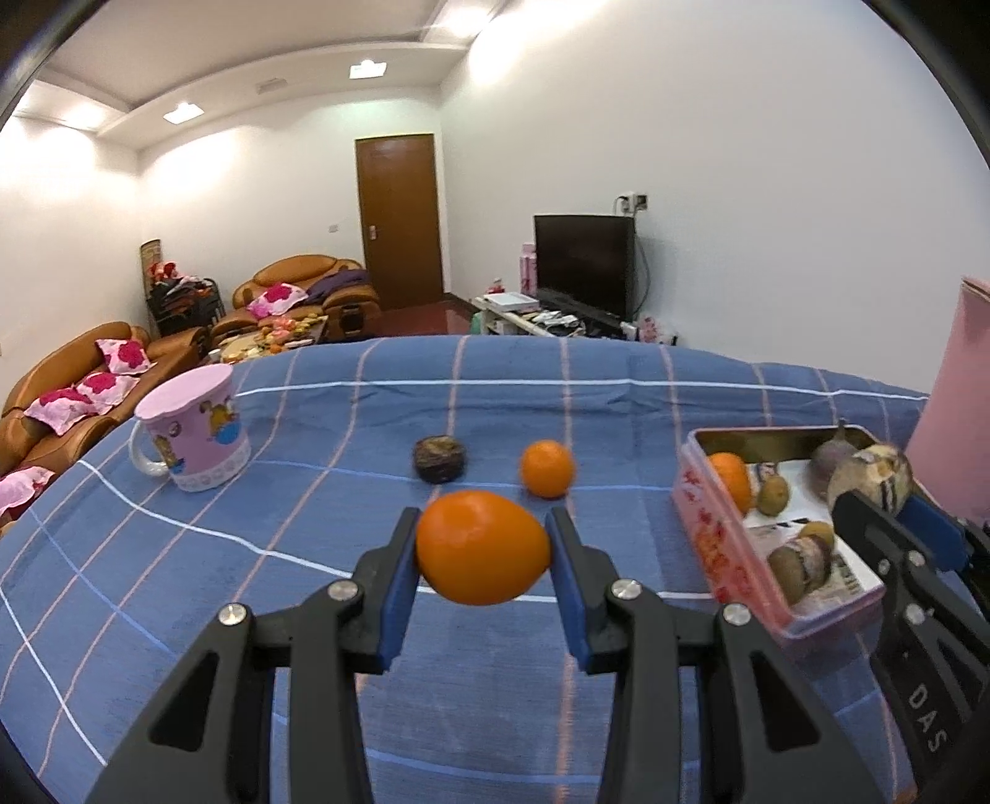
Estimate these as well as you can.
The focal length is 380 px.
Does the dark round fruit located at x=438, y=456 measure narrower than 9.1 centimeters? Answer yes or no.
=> Yes
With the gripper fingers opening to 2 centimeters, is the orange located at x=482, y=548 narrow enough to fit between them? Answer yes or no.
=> No
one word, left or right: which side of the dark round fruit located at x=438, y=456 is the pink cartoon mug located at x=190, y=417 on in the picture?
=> Left
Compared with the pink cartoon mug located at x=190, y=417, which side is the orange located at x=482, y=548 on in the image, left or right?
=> Right
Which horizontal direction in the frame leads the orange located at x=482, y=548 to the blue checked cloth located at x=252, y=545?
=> Left
